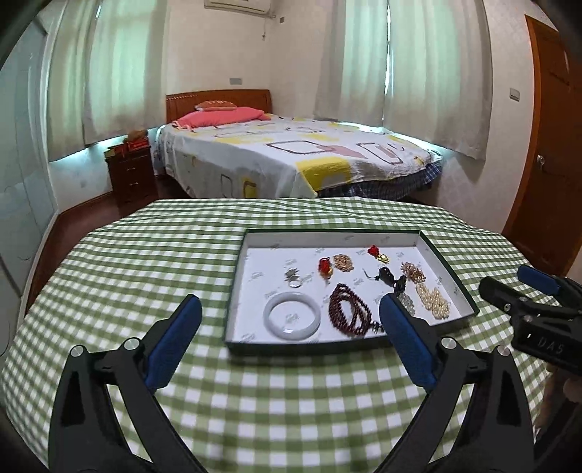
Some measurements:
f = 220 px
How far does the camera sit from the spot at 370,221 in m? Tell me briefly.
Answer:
The spot at 370,221 lies at roughly 0.46 m from the camera.
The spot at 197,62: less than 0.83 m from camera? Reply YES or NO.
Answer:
NO
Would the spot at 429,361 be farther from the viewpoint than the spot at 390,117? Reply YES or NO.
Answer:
NO
